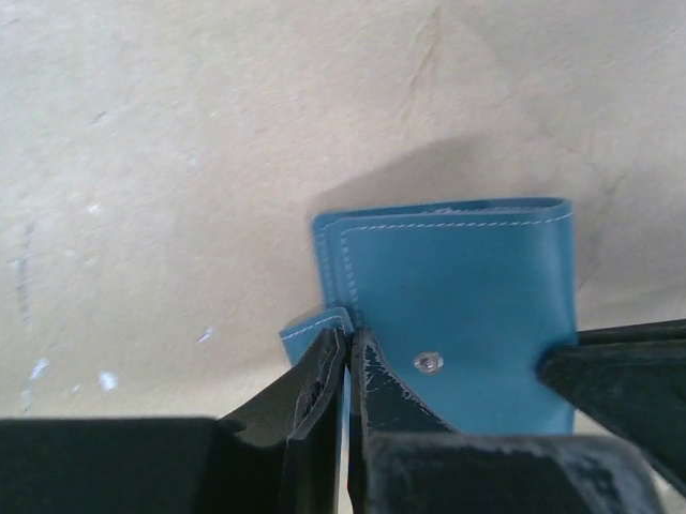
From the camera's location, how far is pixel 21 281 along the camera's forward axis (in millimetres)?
153

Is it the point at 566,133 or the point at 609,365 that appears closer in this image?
the point at 609,365

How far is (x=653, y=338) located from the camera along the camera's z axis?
12.1 cm

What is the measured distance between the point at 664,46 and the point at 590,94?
1.29 inches

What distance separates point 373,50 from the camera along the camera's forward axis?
14.8 centimetres

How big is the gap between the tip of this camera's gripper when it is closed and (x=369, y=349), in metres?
0.03

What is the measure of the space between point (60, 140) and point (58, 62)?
0.02 meters

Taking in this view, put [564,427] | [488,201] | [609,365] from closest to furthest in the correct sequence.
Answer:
[609,365]
[564,427]
[488,201]

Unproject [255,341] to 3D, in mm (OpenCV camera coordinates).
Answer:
(-31, 30, 167)

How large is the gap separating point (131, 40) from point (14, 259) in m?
0.08

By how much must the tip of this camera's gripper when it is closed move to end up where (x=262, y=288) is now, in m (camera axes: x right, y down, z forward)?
(-0.030, -0.015, 0.015)

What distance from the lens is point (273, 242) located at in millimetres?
159

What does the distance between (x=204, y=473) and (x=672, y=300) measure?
0.21 meters

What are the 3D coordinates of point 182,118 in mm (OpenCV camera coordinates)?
(-49, -43, 147)

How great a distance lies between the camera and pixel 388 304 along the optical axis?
15.0cm

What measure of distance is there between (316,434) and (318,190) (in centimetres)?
10.1

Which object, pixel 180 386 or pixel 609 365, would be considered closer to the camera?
pixel 609 365

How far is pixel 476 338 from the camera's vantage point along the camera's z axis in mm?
143

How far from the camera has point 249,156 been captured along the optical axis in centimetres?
15.2

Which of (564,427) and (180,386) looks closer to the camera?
(564,427)

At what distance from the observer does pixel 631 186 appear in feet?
0.56

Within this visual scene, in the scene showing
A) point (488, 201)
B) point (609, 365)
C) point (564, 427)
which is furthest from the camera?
point (488, 201)

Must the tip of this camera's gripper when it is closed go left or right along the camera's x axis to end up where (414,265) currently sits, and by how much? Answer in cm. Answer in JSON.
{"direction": "right", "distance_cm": 2.0}

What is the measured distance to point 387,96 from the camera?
152mm

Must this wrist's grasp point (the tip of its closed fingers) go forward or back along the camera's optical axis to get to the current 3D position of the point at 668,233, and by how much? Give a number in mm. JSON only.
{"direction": "forward", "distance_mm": 29}

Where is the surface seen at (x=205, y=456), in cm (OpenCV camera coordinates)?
(-0.9, 1.4, 3.2)

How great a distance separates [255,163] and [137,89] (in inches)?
1.59
